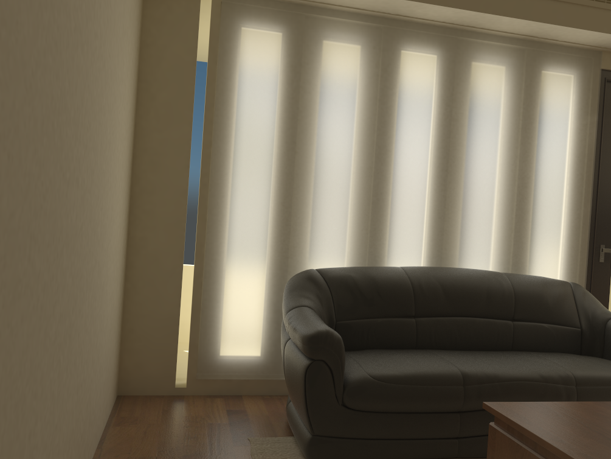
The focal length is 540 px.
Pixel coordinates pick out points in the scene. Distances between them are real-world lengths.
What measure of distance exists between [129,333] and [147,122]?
1.32 m

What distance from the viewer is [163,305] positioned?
3.42m

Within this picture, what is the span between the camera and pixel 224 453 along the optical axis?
2.63m

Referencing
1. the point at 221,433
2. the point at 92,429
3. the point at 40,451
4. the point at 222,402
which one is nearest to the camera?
the point at 40,451

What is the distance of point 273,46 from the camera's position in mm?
3519

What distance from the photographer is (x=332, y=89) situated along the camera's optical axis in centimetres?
361

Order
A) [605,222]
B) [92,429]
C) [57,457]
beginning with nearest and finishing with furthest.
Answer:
[57,457] → [92,429] → [605,222]

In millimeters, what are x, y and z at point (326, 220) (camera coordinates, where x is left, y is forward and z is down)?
(-138, 3618, -59)

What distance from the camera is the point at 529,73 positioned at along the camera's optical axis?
392 centimetres

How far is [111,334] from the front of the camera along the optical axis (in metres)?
2.88

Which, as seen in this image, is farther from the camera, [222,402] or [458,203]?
[458,203]

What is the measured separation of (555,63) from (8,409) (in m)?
4.07

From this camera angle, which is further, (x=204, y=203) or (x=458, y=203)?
(x=458, y=203)

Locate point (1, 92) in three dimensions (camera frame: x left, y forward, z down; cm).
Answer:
(57, 101, -26)

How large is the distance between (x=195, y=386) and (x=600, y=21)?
3.68 metres

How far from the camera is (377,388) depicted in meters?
2.61

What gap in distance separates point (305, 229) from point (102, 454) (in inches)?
69.9

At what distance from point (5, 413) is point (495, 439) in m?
1.71

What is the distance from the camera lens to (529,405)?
7.06 ft

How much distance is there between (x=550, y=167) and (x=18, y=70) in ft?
12.3

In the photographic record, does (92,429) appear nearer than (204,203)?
Yes

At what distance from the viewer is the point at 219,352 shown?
11.4 feet

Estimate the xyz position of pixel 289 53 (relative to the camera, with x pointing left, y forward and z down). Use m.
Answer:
(0.10, 3.54, -1.15)
